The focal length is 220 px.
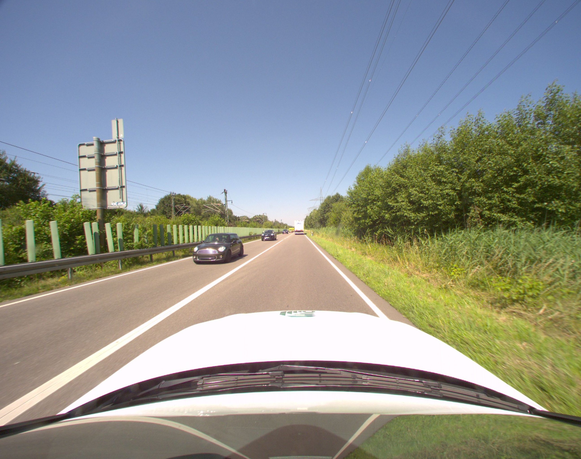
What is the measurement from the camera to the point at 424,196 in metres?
10.1

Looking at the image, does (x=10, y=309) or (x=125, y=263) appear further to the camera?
(x=125, y=263)

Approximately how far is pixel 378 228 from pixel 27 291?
19.5 meters

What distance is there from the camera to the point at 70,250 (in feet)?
31.5

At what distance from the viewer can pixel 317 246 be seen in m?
18.7

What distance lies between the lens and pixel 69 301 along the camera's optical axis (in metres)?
4.95

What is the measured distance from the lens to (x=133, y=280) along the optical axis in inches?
273

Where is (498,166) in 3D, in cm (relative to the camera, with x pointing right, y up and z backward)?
(757, 227, -806)

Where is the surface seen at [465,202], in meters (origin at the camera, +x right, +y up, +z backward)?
(7.88, 1.15, -10.01)

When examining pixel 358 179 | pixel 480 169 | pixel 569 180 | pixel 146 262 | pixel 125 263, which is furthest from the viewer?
pixel 358 179

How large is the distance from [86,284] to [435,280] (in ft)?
33.8

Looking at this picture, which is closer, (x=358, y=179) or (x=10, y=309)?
(x=10, y=309)

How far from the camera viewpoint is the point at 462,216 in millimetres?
9672

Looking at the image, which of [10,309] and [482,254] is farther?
[482,254]

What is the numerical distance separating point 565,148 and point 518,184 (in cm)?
142

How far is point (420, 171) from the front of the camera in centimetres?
1149

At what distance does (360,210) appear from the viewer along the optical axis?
21.4 m

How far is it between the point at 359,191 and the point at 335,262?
36.4 feet

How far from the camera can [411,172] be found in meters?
10.7

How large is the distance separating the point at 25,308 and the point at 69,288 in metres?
1.81

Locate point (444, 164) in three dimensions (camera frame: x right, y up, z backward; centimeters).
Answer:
(669, 278, -968)

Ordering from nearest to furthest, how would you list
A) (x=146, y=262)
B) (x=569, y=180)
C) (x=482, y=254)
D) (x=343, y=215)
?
(x=482, y=254)
(x=569, y=180)
(x=146, y=262)
(x=343, y=215)

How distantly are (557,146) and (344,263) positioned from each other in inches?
309
